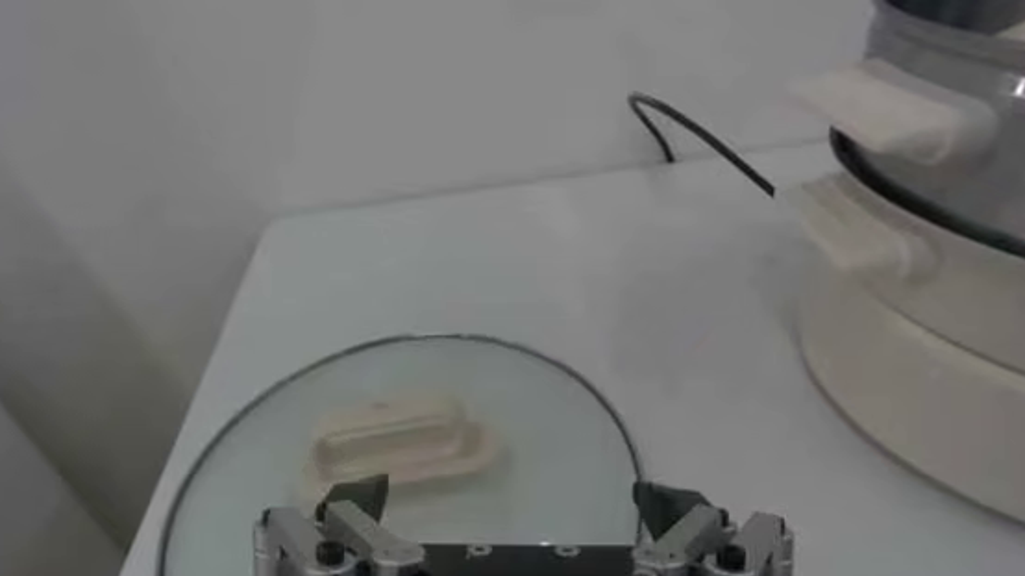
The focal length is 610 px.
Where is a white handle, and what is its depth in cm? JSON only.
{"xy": [911, 119], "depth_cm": 23.9}
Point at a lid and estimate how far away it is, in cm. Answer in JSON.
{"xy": [541, 493], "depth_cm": 33.6}
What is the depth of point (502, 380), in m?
0.409
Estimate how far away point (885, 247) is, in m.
0.272
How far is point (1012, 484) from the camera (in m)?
0.280
